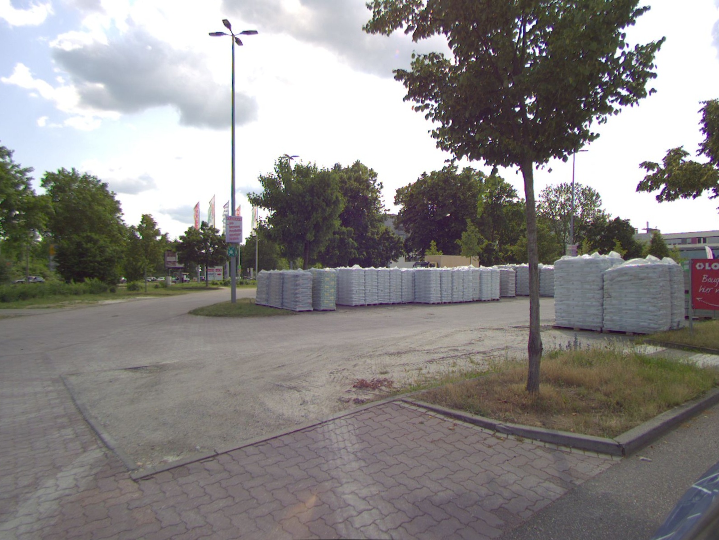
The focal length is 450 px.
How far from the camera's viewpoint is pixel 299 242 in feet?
71.5

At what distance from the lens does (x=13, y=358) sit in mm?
7997

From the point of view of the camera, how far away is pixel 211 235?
4936 centimetres

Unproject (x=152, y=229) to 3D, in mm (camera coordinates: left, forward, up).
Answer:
(16810, 35729, 3182)

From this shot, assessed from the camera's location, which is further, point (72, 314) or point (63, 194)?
point (63, 194)

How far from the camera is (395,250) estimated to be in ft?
240

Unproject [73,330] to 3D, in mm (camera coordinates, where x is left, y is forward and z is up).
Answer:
(8111, 12481, -1662)

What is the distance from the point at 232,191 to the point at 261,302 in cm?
523

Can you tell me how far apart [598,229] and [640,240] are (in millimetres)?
7122

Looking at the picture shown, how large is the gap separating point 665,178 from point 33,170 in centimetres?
4758

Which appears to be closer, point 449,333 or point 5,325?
point 449,333

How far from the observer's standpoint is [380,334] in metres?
11.5

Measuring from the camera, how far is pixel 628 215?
3030 inches

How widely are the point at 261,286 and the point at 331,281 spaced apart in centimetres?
364

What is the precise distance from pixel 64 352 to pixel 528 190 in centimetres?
893

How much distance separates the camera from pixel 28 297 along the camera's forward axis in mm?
24285

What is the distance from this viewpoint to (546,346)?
8903 mm

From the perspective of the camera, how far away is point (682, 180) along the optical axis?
9898mm

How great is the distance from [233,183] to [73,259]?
26.4 m

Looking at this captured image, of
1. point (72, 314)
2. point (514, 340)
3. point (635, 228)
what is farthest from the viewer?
point (635, 228)

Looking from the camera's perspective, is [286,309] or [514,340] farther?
[286,309]

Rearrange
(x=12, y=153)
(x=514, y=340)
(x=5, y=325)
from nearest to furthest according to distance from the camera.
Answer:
(x=514, y=340), (x=5, y=325), (x=12, y=153)

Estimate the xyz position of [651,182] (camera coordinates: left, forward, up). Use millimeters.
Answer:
(-6518, 10114, 1876)
